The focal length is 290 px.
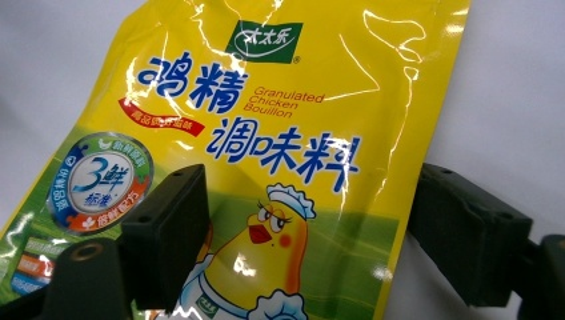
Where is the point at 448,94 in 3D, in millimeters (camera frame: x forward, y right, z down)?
(110, 64, -25)

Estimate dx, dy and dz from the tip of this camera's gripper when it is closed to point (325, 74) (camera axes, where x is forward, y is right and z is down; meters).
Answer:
(0.001, 0.008, -0.040)

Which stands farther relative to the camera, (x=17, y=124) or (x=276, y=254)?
(x=17, y=124)

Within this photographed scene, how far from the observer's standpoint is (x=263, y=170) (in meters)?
0.106

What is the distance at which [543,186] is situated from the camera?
96mm

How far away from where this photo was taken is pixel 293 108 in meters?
0.113

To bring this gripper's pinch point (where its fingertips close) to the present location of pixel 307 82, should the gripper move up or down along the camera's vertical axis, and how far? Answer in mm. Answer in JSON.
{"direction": "up", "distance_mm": 37}

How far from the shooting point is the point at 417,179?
95 millimetres

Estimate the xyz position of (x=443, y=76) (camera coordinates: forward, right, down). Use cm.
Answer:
(10.2, 5.7, -3.0)

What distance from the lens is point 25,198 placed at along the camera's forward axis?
123 mm

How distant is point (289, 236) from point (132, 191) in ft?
0.210

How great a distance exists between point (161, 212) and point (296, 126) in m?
0.061

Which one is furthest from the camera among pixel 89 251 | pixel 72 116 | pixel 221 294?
pixel 72 116

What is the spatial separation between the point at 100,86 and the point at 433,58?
14.3cm

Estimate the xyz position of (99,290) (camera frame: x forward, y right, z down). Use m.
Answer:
(0.049, -0.031, 0.022)

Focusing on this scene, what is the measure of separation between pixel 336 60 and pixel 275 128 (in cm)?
3.6

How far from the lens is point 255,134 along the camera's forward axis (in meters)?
0.113

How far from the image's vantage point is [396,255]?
0.092 metres

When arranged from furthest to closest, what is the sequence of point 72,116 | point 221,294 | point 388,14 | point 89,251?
point 72,116 > point 388,14 > point 221,294 > point 89,251

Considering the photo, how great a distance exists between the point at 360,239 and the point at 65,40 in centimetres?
19.2

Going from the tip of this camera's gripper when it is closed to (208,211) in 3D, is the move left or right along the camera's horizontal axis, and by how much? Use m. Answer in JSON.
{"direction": "left", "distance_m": 0.034}

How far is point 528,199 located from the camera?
96 millimetres

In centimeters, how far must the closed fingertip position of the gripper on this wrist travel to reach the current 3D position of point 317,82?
3.7

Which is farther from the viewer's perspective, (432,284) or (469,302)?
(432,284)

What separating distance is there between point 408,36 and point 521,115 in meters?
0.049

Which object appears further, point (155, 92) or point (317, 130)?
point (155, 92)

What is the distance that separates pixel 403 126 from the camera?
0.101 m
